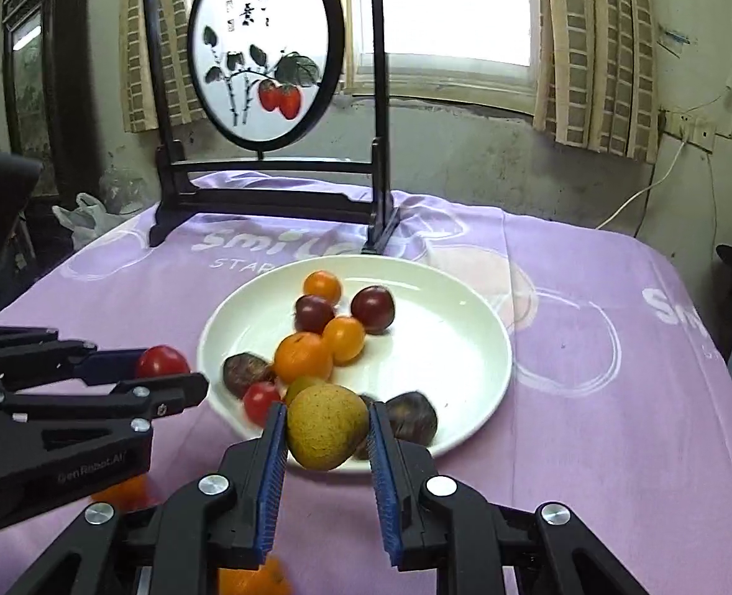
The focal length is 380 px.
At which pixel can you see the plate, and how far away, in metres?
(457, 352), 0.322 metres

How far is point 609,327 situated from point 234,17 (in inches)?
22.60

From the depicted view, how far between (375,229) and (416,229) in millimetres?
97

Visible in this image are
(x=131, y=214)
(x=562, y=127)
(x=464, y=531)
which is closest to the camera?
(x=464, y=531)

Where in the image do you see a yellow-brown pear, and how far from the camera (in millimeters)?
(327, 425), 109 millimeters

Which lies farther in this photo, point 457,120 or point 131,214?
point 131,214

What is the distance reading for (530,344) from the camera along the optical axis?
33.1cm

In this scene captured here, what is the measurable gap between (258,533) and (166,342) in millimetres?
321

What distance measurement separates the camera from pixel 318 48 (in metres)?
0.346

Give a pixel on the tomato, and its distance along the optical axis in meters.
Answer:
[161, 361], 0.167 meters

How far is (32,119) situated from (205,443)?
1.738 meters

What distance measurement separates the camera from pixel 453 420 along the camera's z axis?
258 millimetres

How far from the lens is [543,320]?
356 mm

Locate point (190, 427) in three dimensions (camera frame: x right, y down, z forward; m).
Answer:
(-0.132, 0.098, 0.257)

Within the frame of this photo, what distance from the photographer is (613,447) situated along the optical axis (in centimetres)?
23.4

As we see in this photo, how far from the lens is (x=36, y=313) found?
0.358 meters

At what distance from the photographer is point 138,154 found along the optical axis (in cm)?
125.7

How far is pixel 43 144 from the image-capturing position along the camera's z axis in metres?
1.075

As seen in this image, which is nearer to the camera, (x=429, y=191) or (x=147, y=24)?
(x=147, y=24)

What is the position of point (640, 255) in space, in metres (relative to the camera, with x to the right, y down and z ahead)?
(0.409, -0.066, 0.460)
